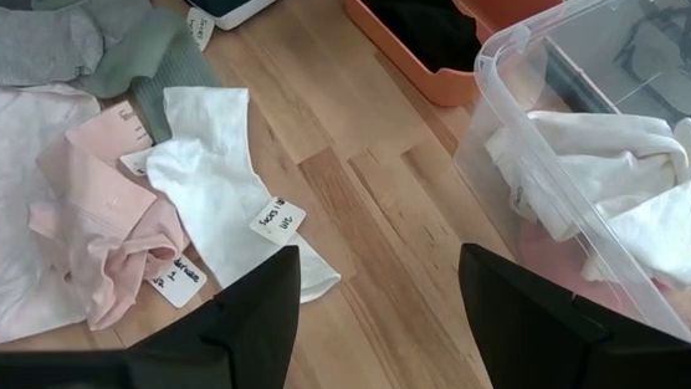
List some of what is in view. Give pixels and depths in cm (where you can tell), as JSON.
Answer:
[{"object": "orange bin", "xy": [440, 85], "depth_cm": 37.4}, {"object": "white cloth", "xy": [602, 178], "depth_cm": 28.5}, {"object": "clear bin", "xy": [639, 41]}]

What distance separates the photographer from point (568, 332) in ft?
0.202

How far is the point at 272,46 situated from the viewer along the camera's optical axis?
43.5 cm

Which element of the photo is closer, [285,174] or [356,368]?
[356,368]

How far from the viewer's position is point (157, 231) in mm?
331

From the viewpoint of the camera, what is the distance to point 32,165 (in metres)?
0.379

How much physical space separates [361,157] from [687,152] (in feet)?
0.829

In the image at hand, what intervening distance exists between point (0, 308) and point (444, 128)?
42.4 centimetres

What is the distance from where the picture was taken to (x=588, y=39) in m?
0.309

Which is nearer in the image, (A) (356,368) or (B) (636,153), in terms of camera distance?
(B) (636,153)

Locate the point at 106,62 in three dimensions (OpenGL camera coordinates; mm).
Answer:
(-238, 131, -397)

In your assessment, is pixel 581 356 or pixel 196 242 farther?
pixel 196 242

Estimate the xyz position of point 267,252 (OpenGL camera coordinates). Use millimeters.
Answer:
(-68, -51, -352)

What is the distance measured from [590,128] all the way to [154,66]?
15.59 inches

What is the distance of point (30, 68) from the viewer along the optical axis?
397 millimetres

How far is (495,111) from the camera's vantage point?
25.1 cm

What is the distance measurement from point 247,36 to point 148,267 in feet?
0.859

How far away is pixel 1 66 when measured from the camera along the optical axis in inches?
15.54
